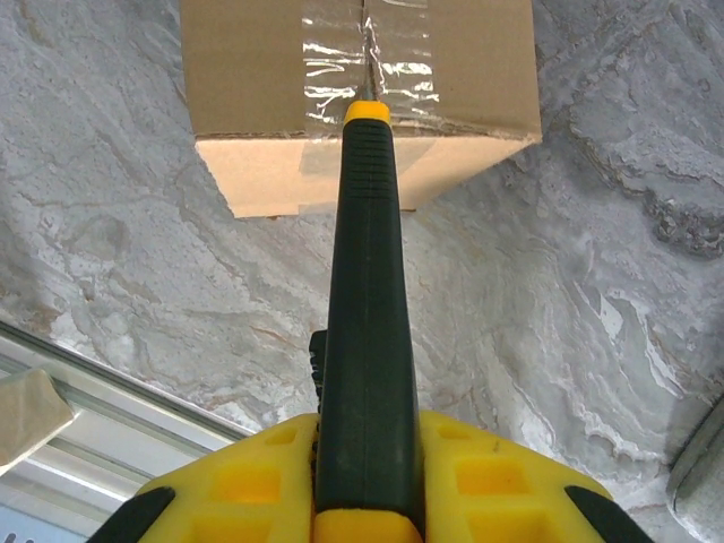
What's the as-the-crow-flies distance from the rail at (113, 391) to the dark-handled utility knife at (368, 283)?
Looks like 27 centimeters.
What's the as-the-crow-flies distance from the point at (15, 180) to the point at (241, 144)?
Looks like 22 centimeters.
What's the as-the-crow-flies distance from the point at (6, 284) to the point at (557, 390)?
Looks like 40 centimeters.
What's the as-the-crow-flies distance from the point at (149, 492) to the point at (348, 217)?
Looks like 6 centimeters.
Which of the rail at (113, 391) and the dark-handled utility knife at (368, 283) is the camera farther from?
The rail, by depth.
